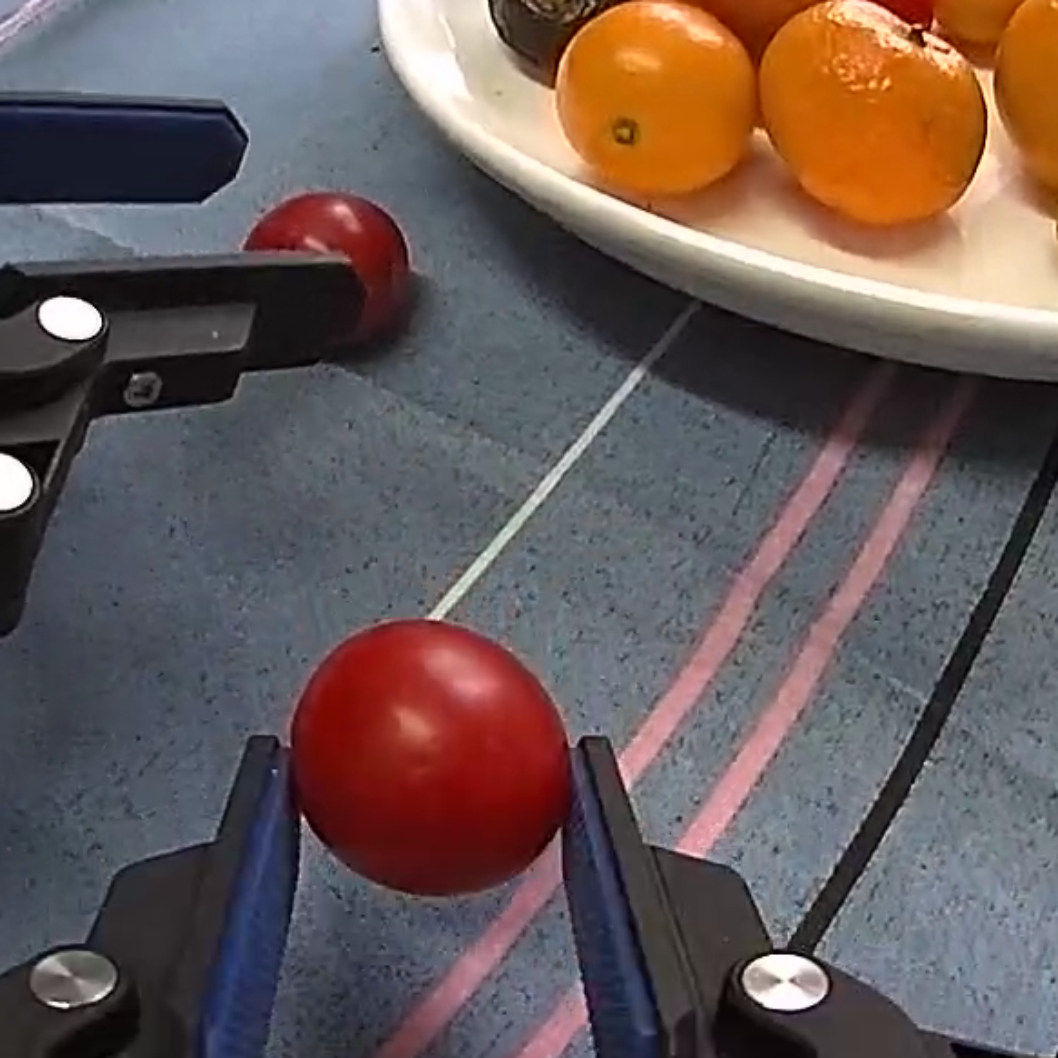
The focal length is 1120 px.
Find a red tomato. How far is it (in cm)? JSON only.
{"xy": [429, 746], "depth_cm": 10.9}
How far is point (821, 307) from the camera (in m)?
0.149
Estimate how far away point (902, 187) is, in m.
0.175
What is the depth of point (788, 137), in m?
0.183
